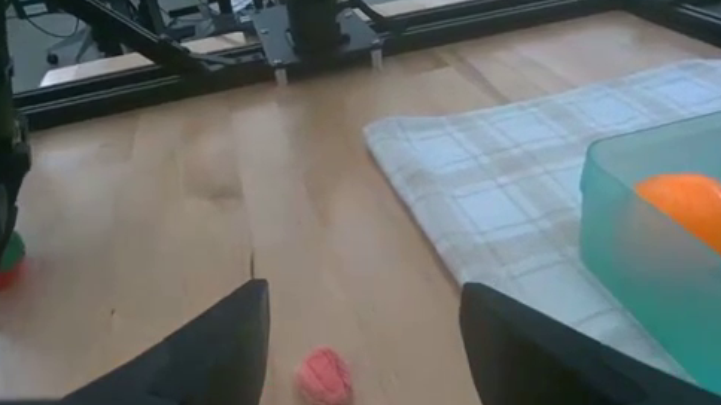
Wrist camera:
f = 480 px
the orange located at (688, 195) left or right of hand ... Right.
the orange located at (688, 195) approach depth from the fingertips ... 5.0 in.
